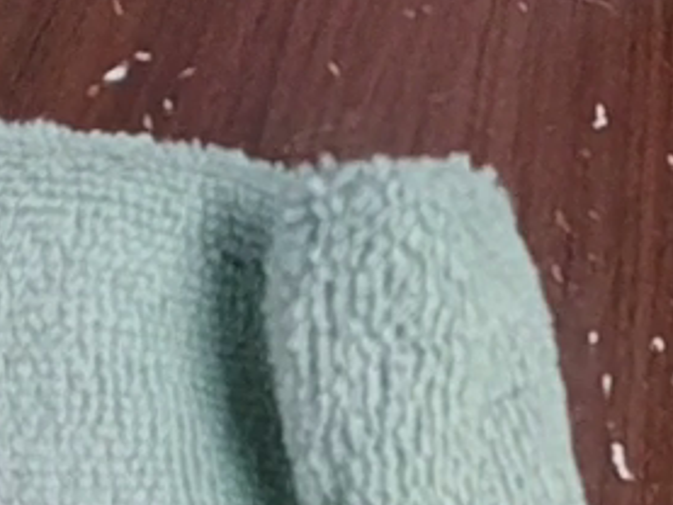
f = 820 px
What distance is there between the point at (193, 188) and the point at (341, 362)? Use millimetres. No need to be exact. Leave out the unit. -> 31
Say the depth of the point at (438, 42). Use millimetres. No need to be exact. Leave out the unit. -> 140
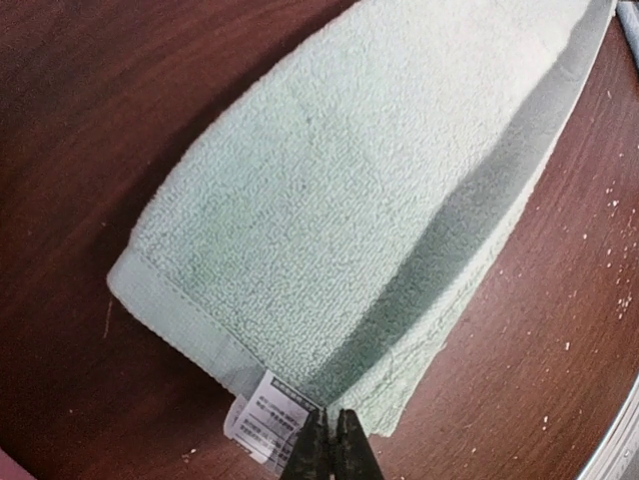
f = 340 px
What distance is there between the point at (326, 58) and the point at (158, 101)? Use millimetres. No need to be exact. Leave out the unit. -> 66
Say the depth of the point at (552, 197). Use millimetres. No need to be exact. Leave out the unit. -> 164
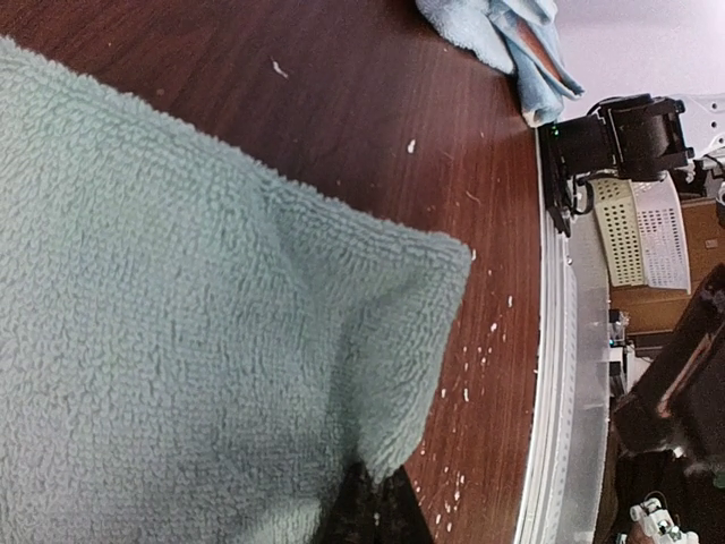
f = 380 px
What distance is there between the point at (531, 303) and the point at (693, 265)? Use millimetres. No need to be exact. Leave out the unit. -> 2559
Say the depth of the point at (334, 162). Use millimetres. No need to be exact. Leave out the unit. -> 115
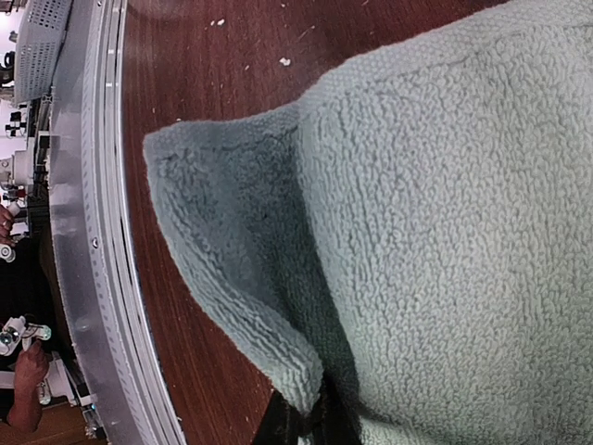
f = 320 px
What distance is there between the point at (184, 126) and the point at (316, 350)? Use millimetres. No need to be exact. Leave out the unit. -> 69
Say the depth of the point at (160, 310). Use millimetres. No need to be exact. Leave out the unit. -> 173
